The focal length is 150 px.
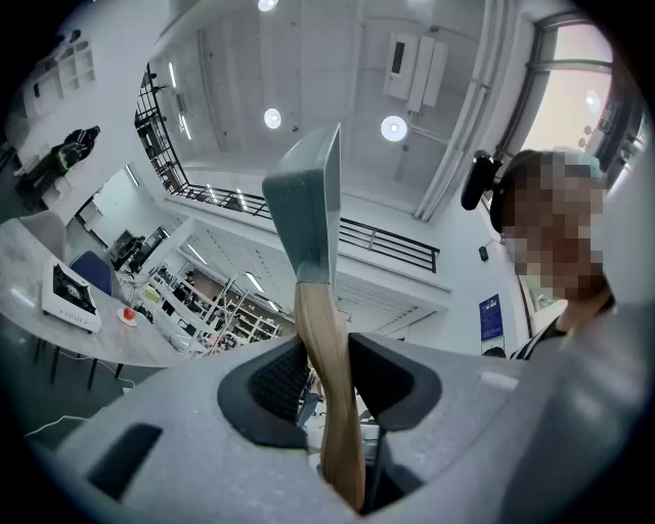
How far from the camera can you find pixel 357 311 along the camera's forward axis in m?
3.902

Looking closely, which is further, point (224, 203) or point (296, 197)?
point (224, 203)

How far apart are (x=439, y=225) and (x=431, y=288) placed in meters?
1.892

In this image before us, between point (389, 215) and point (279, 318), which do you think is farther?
point (279, 318)

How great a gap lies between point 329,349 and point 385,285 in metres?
2.388

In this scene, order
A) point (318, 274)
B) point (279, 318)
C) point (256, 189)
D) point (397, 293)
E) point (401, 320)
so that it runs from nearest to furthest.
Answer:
point (318, 274)
point (397, 293)
point (401, 320)
point (256, 189)
point (279, 318)

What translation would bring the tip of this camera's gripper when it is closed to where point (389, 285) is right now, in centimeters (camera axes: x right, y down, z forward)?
(94.3, 36.2, 216.8)

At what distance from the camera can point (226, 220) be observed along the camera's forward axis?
2.722 m

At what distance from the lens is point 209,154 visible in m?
4.395

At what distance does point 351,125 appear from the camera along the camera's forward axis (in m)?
3.149

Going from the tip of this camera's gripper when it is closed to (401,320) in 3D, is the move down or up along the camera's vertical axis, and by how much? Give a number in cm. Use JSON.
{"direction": "down", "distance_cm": 144.7}

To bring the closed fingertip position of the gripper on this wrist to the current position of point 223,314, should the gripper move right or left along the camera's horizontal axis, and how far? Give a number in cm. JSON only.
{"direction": "left", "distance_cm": 176.5}

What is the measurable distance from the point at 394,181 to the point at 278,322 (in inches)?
251.09

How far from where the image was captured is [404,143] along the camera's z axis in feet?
9.979

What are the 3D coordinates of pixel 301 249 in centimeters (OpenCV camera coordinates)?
(-1.6, -0.6, 9.4)

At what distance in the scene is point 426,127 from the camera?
230.9cm

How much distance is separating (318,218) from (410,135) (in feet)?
14.507

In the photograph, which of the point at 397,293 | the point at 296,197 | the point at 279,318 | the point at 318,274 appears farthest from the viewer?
the point at 279,318

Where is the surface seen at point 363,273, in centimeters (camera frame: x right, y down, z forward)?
(55.3, 24.0, 233.6)

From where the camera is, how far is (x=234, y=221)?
8.871 ft

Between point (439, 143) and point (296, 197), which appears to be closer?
point (296, 197)

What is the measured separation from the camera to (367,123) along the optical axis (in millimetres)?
2987

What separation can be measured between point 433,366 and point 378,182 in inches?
190.76

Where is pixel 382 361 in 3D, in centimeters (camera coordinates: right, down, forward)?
(2.6, 4.9, 6.3)

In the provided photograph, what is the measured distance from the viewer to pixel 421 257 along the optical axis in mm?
2757

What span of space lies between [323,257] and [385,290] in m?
2.437

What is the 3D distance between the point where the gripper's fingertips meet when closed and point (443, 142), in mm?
4220
